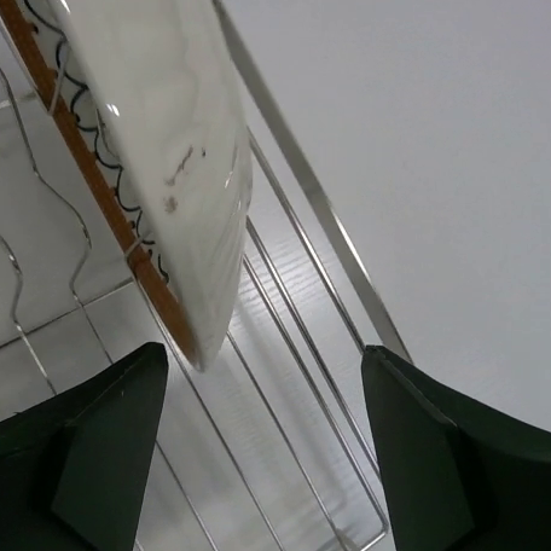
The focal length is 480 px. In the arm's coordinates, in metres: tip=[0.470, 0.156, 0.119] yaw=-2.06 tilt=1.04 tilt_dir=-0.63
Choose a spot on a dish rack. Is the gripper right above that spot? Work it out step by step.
Dish rack: pixel (288, 500)
Where the gripper would land: (207, 363)
Error right in the image ≈ 0.049 m
Error up in the image ≈ -0.081 m
Image right, in the arm's axes = (cos(yaw), sin(yaw)) = (cos(-2.06), sin(-2.06)) = (-0.470, -0.883)
Image up, in the arm's axes = (-sin(yaw), cos(yaw)) = (0.883, -0.470)
Move = error right · image right + error up · image up = 0.049 · (-0.470, -0.883) + (-0.081) · (0.883, -0.470) = (-0.095, -0.005) m
Goal = tip + move = (0.470, 0.156) + (-0.095, -0.005) = (0.375, 0.151) m
Length of the move = √((-0.095)² + (-0.005)²) = 0.095 m
Lined up (within 0.02 m)? 0.095 ≥ 0.02, so no
